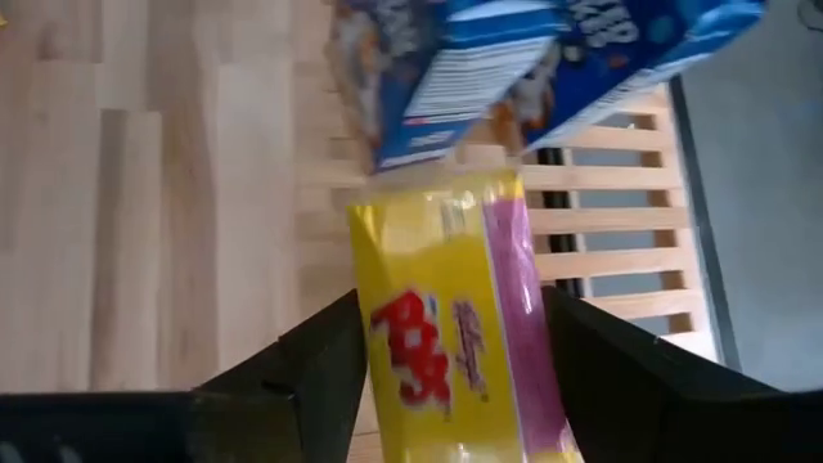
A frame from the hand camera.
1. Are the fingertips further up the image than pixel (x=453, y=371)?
Yes
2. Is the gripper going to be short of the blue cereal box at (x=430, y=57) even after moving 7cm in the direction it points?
No
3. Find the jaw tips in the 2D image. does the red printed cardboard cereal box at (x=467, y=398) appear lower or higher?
Lower
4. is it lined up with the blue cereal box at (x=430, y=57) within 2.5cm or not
No
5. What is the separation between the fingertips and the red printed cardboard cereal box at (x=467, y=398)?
~2.7cm
